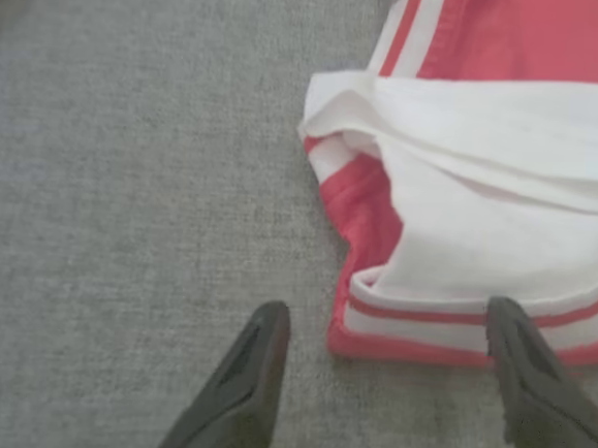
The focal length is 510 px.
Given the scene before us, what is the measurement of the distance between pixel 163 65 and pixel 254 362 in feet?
0.34

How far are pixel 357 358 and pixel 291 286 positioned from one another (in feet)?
0.08

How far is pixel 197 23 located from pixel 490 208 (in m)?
0.11

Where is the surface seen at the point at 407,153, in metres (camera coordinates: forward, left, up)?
(0.121, -0.026, 0.017)

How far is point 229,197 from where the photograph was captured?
0.14 metres

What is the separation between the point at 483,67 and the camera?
0.517 ft

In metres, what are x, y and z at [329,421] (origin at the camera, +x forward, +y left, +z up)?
(0.114, -0.007, -0.046)

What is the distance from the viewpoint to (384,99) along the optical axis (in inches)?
5.20

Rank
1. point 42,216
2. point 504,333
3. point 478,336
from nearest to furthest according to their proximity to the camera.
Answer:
1. point 504,333
2. point 478,336
3. point 42,216

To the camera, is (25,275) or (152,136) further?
(152,136)

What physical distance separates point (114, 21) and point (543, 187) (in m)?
0.14

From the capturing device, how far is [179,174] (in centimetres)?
14.0

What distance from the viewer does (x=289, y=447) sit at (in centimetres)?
11.1

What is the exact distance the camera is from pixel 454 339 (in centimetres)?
10.8

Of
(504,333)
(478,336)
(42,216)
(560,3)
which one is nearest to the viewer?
(504,333)

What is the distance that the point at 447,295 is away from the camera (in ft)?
0.34

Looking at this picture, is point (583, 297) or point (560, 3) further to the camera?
point (560, 3)

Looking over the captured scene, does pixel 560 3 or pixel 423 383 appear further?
pixel 560 3

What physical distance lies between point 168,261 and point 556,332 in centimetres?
9.5

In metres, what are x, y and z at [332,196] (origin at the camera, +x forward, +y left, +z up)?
(0.128, -0.009, 0.007)

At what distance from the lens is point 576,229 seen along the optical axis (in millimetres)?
114

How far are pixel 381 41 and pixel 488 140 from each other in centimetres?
5.5

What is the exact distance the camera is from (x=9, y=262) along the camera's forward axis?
4.93 inches
